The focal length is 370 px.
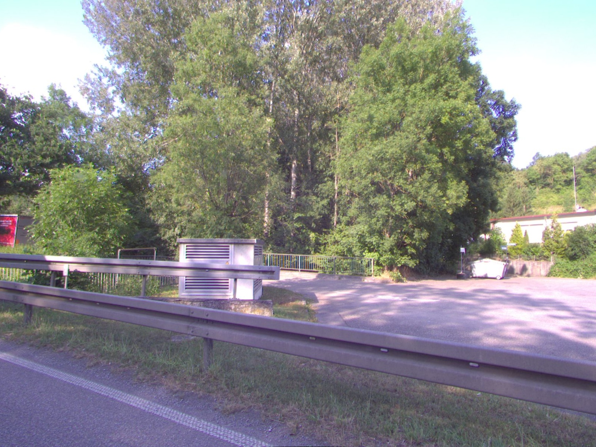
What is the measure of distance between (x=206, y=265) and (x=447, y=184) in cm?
1697

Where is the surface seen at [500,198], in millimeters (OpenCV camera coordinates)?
(13618, -1585, 24302)

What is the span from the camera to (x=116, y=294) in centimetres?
834

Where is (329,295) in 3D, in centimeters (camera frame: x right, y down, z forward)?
(125, 274, 1432)

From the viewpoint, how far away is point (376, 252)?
73.0 feet

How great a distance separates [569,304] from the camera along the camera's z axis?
1295 centimetres

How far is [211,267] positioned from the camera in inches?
323

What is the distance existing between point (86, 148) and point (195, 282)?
2203 centimetres

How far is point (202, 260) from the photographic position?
32.7 ft

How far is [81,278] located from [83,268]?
221mm

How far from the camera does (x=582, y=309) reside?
11.8 metres

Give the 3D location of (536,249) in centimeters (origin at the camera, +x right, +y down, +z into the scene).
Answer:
(2788, 289, 4211)

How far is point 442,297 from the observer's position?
14.4 metres

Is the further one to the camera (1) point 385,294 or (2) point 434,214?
(2) point 434,214

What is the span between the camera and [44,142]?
22919 millimetres

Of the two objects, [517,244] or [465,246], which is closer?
[465,246]

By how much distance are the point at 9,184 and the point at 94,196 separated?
8964 mm

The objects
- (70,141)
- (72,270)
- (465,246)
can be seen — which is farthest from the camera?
(465,246)

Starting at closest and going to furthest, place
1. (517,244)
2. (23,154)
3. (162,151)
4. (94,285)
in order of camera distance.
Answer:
(94,285), (23,154), (162,151), (517,244)

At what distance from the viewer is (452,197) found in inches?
748

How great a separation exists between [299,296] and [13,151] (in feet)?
65.4

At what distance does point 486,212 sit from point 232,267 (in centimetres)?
2329

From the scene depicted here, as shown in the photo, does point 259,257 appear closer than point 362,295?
Yes
